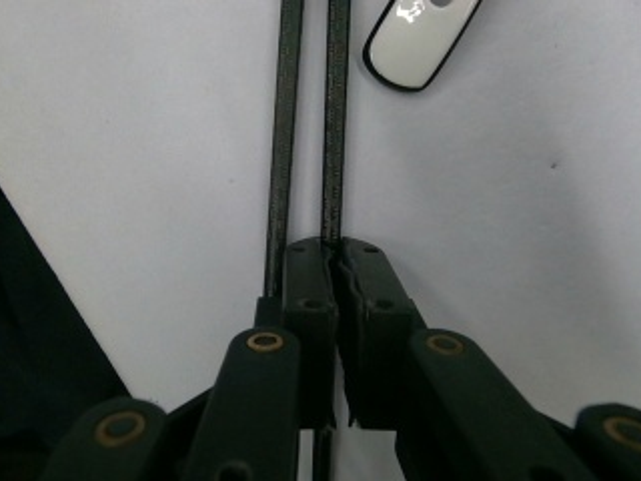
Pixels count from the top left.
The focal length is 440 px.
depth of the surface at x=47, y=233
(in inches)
Approximately 3.9 in.

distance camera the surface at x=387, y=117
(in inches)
I'd say 3.9 in.

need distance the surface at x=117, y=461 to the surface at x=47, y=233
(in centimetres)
It's about 7.5 cm.

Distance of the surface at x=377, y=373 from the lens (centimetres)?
Maybe 7.3 cm.

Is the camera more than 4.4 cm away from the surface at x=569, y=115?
Yes.

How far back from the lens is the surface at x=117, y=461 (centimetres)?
4.6 cm or so.

